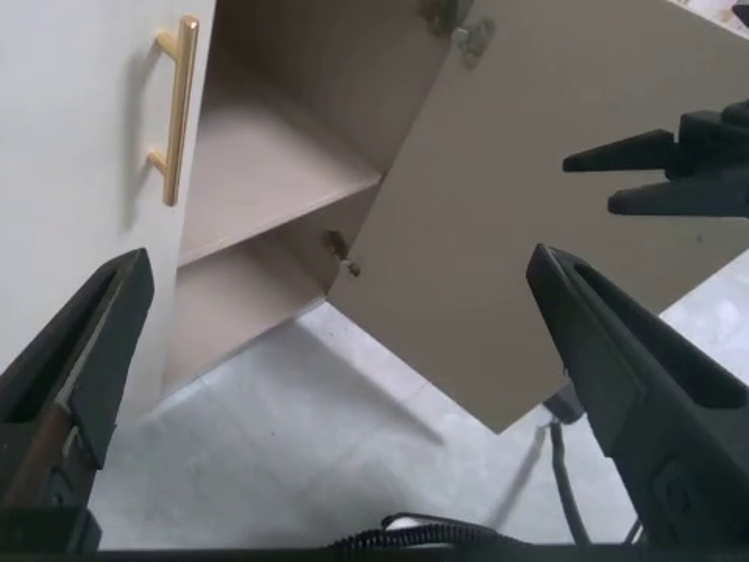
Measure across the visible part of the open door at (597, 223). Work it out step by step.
True span ≈ 39.6 cm
Endpoints: (411, 129), (706, 278)
Span in the image = √((706 - 411)² + (278 - 129)²) = 330 px
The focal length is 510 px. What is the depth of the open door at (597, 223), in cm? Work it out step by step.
Depth = focal length × true span / span in the image = 510 × 39.6 / 330 = 61.2 cm
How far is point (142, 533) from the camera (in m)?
0.748
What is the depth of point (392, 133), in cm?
75.2
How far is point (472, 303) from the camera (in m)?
0.770
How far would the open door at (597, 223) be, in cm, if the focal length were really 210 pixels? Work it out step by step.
Depth = focal length × true span / span in the image = 210 × 39.6 / 330 = 25.2 cm
